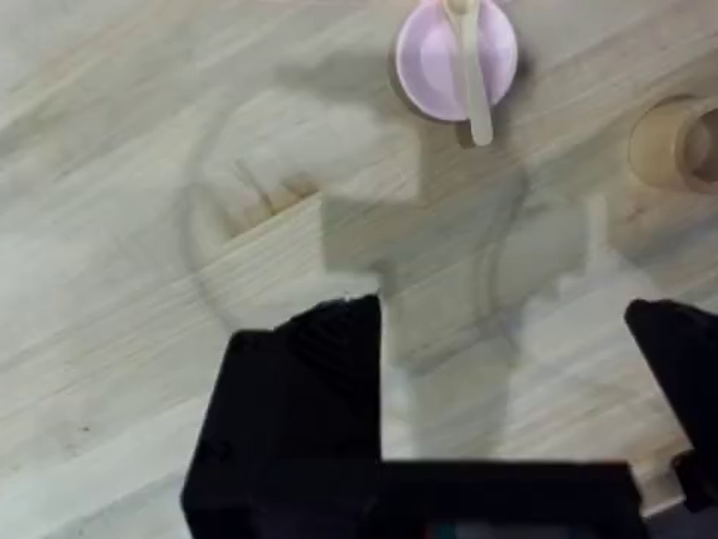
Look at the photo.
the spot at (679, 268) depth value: 39 cm
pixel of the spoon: (465, 68)
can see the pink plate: 1
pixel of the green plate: No green plate visible
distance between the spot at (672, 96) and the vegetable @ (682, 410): Can't see any vegetable
